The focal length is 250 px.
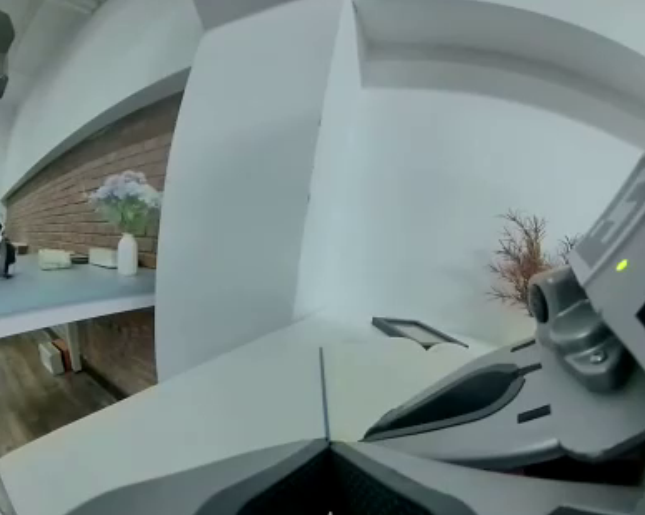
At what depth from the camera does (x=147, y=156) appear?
0.91 m

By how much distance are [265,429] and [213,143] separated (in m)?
0.56

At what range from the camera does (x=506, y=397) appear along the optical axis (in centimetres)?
7.4

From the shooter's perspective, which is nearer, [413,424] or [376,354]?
[413,424]

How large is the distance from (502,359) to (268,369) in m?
0.20

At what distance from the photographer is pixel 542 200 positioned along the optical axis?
45.1cm

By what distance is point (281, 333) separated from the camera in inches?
13.47

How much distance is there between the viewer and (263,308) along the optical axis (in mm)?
448

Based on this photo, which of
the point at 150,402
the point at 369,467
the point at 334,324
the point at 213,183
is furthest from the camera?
the point at 213,183

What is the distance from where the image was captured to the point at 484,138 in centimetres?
50.2

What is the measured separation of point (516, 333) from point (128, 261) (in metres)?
1.01

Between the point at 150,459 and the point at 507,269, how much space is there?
57.3 centimetres

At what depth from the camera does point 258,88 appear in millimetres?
484

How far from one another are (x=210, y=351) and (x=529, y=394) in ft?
1.84

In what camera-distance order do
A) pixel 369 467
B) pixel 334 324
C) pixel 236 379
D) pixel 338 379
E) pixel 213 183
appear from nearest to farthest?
pixel 369 467 → pixel 236 379 → pixel 338 379 → pixel 334 324 → pixel 213 183

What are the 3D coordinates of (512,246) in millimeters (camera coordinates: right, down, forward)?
(377, -37, 433)

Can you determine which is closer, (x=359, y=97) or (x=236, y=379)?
(x=236, y=379)

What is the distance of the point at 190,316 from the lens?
1.711ft

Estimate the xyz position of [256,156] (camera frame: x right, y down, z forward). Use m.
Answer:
(-0.123, -0.194, 0.472)

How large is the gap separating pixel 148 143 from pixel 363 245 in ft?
3.20

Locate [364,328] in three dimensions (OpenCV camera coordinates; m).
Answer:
(0.076, 0.124, 0.426)

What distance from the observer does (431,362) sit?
281 millimetres

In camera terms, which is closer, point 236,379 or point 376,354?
point 236,379
